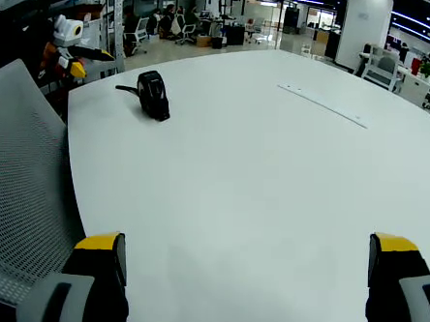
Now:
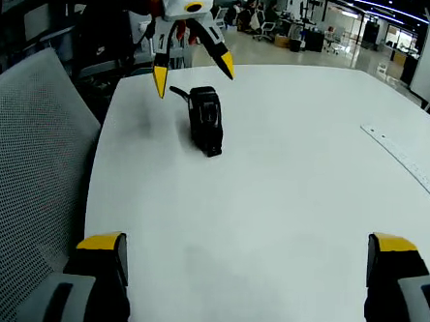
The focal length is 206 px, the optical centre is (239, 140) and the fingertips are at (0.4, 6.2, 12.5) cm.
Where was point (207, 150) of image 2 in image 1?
[159, 117]
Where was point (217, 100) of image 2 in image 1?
[160, 78]
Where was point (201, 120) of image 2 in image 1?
[151, 94]
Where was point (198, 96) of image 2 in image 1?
[145, 78]
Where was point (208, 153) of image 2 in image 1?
[159, 119]
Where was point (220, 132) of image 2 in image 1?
[166, 102]
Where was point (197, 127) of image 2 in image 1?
[148, 102]
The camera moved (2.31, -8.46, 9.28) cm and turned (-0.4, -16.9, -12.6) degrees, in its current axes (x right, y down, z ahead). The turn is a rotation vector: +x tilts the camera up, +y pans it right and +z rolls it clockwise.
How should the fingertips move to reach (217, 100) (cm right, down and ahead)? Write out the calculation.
Match in image 1: (160, 78)
Lens distortion: too large to triangulate
Depth ~ 31.7 cm
Right of the camera ~ -3.5 cm
Down from the camera ~ -6.4 cm
From the fingertips = (right, down, depth) - fingertips = (-3.5, -6.4, 31.7) - (0.4, 6.2, 12.5) = (-3.9, -12.6, 19.2) cm
Would closing now pinch that exact spot? no
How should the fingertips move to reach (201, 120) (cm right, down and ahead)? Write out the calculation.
Match in image 1: (151, 94)
Lens distortion: too large to triangulate
Depth ~ 31.4 cm
Right of the camera ~ -5.9 cm
Down from the camera ~ -3.2 cm
From the fingertips = (right, down, depth) - fingertips = (-5.9, -3.2, 31.4) - (0.4, 6.2, 12.5) = (-6.3, -9.4, 18.9) cm
Would closing now pinch that exact spot? no
